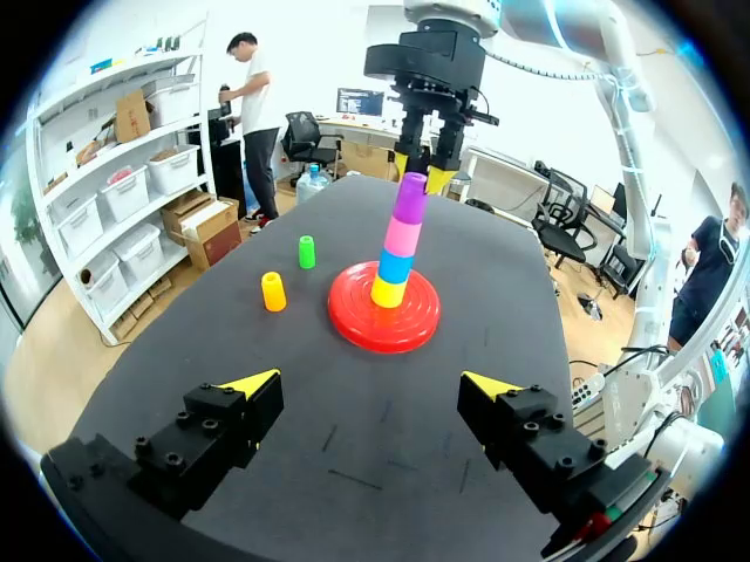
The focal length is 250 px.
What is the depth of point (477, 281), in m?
0.481
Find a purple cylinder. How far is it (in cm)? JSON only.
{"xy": [410, 207], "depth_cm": 27.0}
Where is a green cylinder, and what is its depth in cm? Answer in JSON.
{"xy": [306, 242], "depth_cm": 41.7}
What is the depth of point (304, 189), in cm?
181.2
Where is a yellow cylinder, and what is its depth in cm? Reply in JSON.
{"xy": [272, 286], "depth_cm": 33.0}
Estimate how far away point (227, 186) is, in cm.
168.8
